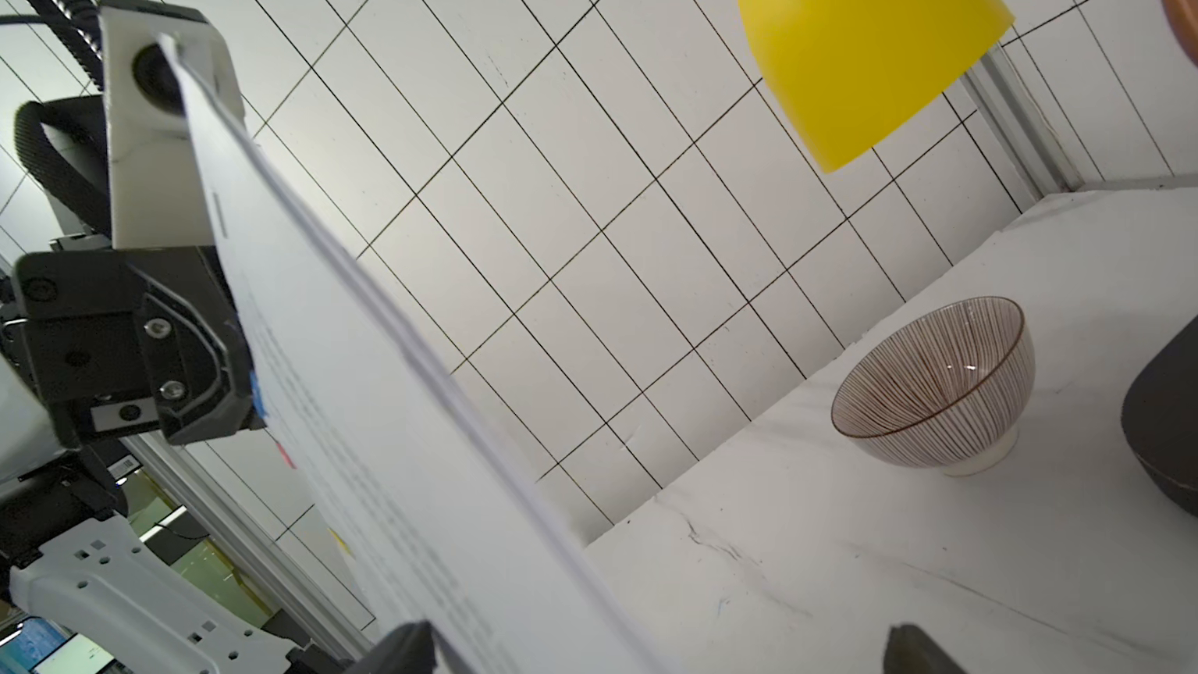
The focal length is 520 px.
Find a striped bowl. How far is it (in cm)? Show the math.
Pixel: (896, 403)
Opposite edges: (858, 363), (1028, 396)
Size in pixels = sqrt((1028 - 858)^2 + (396 - 363)^2) = 173 px
Actual size ≈ 10.6 cm
Distance from the camera = focal length * actual size / size in pixels = 520 * 10.6 / 173 = 31.9 cm
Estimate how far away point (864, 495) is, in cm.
34.4
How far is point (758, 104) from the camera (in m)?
0.57
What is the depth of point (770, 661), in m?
0.29
